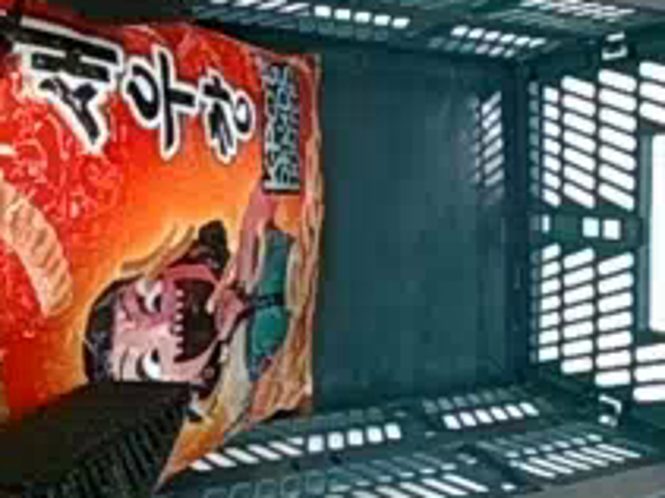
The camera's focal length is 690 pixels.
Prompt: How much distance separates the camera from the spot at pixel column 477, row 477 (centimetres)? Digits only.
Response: 26.4

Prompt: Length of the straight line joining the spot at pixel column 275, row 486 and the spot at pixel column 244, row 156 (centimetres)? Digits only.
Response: 12.2

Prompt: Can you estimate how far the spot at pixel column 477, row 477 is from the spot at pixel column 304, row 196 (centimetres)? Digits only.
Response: 13.2

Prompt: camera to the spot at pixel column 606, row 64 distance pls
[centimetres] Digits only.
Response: 31.1

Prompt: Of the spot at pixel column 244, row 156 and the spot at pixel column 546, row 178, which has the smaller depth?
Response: spot at pixel column 244, row 156

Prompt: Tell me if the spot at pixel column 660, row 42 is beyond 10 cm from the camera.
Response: yep

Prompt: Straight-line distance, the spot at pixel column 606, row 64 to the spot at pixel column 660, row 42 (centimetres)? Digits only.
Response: 3.3

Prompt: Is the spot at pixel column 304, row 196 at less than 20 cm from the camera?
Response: nope

